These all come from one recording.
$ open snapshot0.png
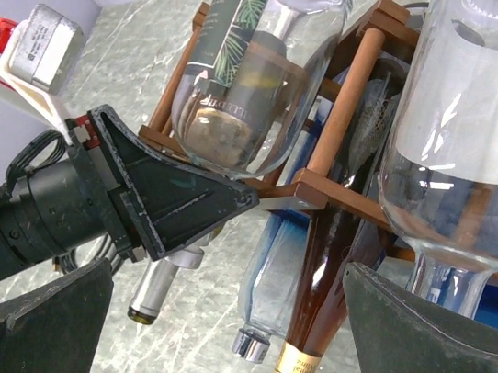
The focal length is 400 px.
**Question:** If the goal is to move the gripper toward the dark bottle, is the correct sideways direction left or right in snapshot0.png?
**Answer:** Right

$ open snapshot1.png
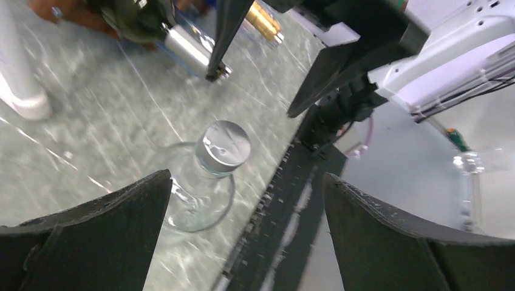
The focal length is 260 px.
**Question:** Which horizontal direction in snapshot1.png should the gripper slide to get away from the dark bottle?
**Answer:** Right

